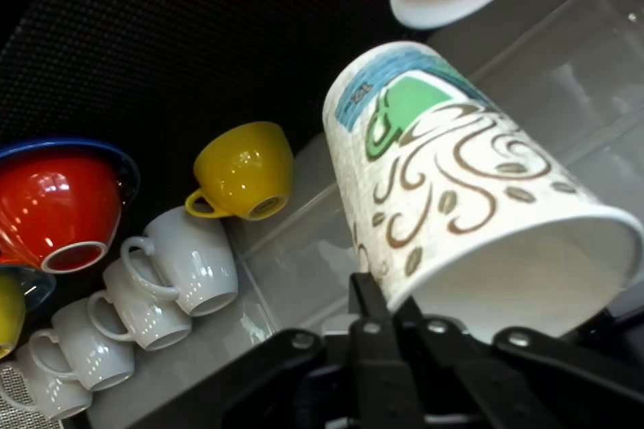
To push the yellow cup seen at x=245, y=166 closer to the red cup seen at x=47, y=203, which way in the camera image should the gripper shove it, left or right?
A) right
B) left
Answer: B) left
Which vertical line of a 3x3 composition grid lies closer to the red cup seen at x=47, y=203: left or right?
A) right
B) left
Answer: B) left
If this scene were split into depth-ordered layers for compositing, would the layer for the yellow cup seen at x=245, y=166 sit below the layer for the held cup seen at x=463, y=155?
A) no
B) yes
Answer: B) yes
In an unaltered print of this photo, which half, left or right, should you tell a friend to check for the held cup seen at x=463, y=155?
A) left
B) right
Answer: B) right
If a plate must go to the left of both the held cup seen at x=463, y=155 and the yellow cup seen at x=245, y=166 in the image, which one must it go beside, the held cup seen at x=463, y=155 or the yellow cup seen at x=245, y=166?
A) the yellow cup
B) the held cup
Answer: A) the yellow cup
For which would a laser rangefinder at the camera measure a shorter light flight time: the yellow cup seen at x=245, y=166 or the held cup seen at x=463, y=155?
A) the yellow cup
B) the held cup
Answer: B) the held cup
